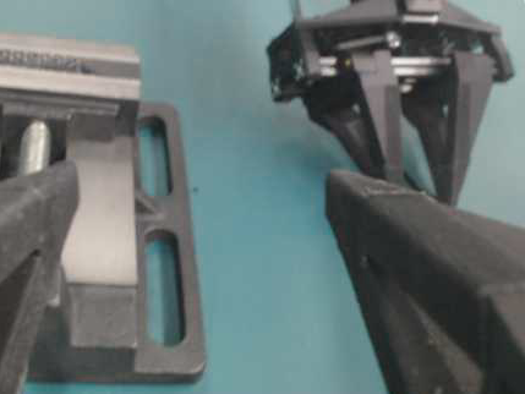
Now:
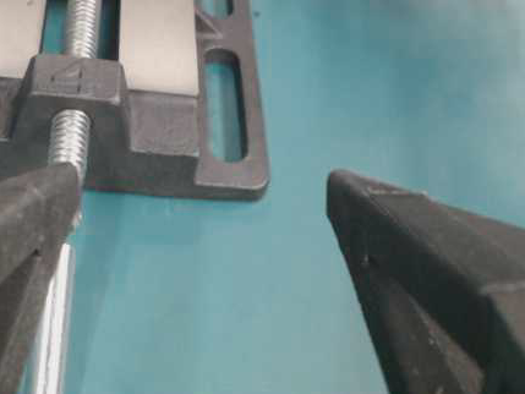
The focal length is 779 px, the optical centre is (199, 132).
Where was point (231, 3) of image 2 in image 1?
[171, 180]
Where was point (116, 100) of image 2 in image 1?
[56, 302]
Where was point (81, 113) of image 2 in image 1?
hidden
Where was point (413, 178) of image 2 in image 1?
[344, 350]
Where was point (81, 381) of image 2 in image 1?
out of view
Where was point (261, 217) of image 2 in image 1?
out of view
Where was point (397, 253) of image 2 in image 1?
on the gripper
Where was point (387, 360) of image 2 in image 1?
on the gripper
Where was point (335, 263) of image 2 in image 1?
out of view
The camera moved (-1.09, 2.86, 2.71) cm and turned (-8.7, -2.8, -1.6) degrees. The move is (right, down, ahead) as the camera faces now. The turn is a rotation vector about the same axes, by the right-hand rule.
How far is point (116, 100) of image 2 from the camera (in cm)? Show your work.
Match in image 1: (56, 302)
Lens distortion: small
Without the rotation = (56, 302) rotated by (8.7, 2.8, 1.6) degrees = (95, 177)
Parallax in y = 177 − 100 = 77 px
Pixels from centre = 177 − 132 = 45 px
Depth = (focal length × move down − pixels from centre × move ahead) ÷ parallax = (779 × 2.86 − 45 × 2.71) ÷ 77 = (2227.94 − 121.95) ÷ 77 = 2105.99 ÷ 77 = 27.4 cm
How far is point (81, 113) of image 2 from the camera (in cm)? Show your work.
Match in image 1: hidden, so can't triangulate
Depth by eye ≈ 27.4 cm
